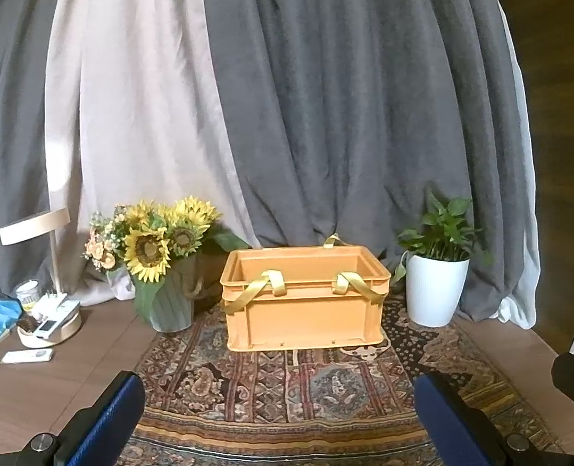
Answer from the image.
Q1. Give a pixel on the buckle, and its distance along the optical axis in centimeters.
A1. This image doesn't seem to have a buckle in it.

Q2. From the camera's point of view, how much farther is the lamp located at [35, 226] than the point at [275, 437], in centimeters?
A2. 15.8 cm, approximately.

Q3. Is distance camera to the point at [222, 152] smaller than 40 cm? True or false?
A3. false

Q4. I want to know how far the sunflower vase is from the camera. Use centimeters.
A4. I'd estimate 52.0 cm.

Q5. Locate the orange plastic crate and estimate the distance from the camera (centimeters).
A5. [306, 299], 54.9 cm

